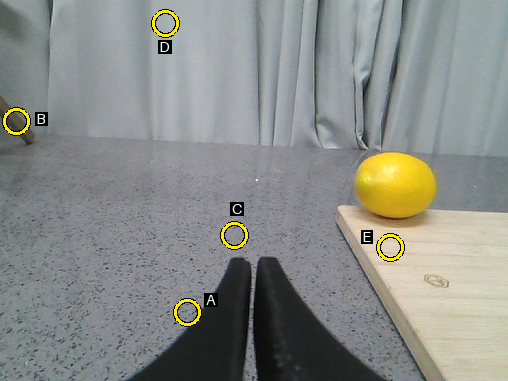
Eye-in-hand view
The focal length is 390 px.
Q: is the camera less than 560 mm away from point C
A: yes
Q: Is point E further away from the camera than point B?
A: no
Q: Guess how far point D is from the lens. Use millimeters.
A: 676 mm
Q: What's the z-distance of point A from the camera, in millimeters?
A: 267 mm
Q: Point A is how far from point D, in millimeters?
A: 550 mm
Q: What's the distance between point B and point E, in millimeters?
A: 554 mm
